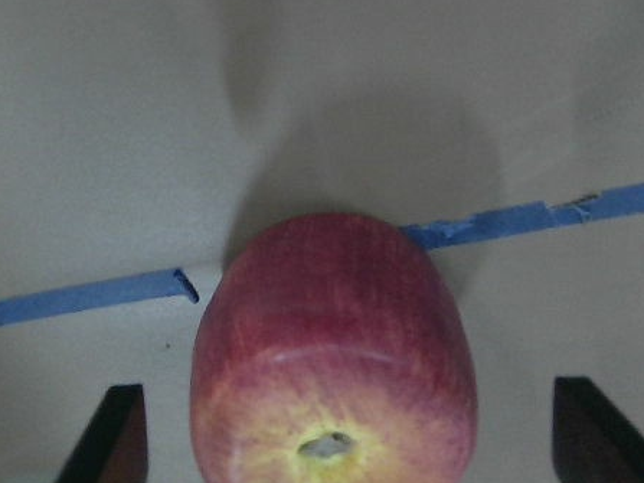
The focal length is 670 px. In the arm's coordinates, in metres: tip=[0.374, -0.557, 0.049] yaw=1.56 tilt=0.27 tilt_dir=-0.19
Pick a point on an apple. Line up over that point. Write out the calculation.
Apple: at (329, 362)
Going straight down, the gripper lands at: (344, 395)
Offset right in the image ~ -0.003 m
Offset up in the image ~ 0.016 m
Image right, in the arm's axes = (cos(yaw), sin(yaw)) = (cos(1.56), sin(1.56)) = (0.011, 1.000)
Image up, in the arm's axes = (-sin(yaw), cos(yaw)) = (-1.000, 0.011)
Move = offset right * image right + offset up * image up = -0.003 * (0.011, 1.000) + 0.016 * (-1.000, 0.011) = (-0.016, -0.003) m
Goal = tip + move = (0.374, -0.557) + (-0.016, -0.003) = (0.358, -0.560) m
Length of the move = sqrt((-0.016)**2 + (-0.003)**2) = 0.016 m
Already lined up (within 0.02 m)? 0.016 < 0.02, so yes
